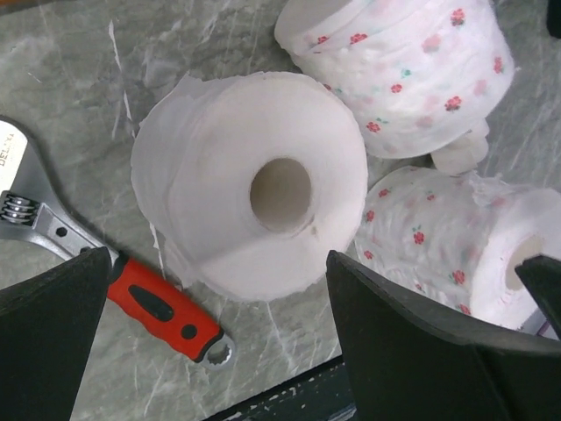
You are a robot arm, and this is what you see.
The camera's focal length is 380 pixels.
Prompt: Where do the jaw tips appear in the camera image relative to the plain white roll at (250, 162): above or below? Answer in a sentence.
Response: The jaw tips appear below the plain white roll at (250, 162) in the camera image.

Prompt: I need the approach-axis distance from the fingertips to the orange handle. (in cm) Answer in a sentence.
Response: In the pointing direction, the distance still to close between the jaws and the orange handle is 3 centimetres.

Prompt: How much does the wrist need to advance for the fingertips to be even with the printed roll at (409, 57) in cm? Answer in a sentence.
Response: For the fingertips to be even with the printed roll at (409, 57), the arm must advance 12 centimetres.

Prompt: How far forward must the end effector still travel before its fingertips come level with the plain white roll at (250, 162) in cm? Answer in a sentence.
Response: The approach depth from the fingertips to the plain white roll at (250, 162) is about 5 centimetres.

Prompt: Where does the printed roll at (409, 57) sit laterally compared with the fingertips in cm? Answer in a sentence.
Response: The left-right offset of the printed roll at (409, 57) with respect to the end effector is 10 centimetres to the right.

